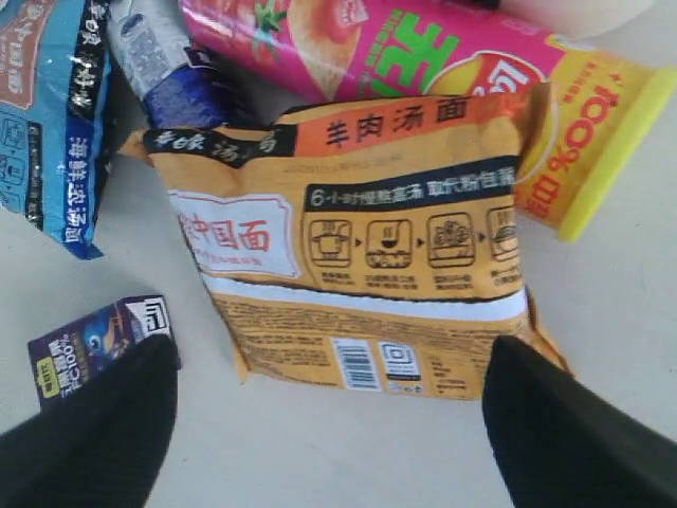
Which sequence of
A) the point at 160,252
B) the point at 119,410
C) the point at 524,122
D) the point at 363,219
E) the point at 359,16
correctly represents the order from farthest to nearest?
the point at 160,252
the point at 359,16
the point at 363,219
the point at 524,122
the point at 119,410

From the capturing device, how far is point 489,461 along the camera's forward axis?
0.798 feet

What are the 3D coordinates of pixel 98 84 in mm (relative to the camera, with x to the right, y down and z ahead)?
(-134, -83, 296)

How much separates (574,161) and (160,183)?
248 millimetres

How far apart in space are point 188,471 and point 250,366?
0.088m

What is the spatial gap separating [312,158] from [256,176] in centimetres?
2.3

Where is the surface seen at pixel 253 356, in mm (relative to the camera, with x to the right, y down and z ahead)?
(-41, 60, 254)

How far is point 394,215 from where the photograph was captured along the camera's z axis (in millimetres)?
179

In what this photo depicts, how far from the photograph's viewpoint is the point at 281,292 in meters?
0.208

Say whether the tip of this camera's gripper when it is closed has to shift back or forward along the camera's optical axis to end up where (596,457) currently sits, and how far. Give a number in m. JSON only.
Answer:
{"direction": "back", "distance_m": 0.045}

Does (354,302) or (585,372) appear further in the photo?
(585,372)

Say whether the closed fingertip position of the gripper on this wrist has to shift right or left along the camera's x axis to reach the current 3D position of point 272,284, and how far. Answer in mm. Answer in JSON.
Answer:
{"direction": "left", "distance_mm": 26}

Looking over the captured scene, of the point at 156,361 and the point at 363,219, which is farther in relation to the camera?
the point at 363,219

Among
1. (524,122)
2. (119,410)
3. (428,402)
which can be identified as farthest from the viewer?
(428,402)

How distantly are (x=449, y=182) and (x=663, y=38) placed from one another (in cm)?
13.5

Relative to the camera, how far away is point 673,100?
221 millimetres

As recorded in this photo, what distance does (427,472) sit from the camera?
0.254 m

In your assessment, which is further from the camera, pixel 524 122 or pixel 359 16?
pixel 359 16

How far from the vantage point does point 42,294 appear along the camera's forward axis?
0.371m

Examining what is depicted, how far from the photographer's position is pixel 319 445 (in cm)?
27.8

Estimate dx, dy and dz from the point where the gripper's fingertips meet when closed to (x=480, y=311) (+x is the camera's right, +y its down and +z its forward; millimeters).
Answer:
(48, -6, 53)

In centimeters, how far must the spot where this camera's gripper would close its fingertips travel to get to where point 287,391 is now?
17.8

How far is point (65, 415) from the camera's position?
81 mm

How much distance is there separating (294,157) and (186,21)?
0.372 feet

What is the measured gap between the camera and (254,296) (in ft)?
0.715

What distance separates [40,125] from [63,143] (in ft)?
0.049

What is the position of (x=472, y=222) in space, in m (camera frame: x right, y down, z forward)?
(0.043, -0.003, 0.164)
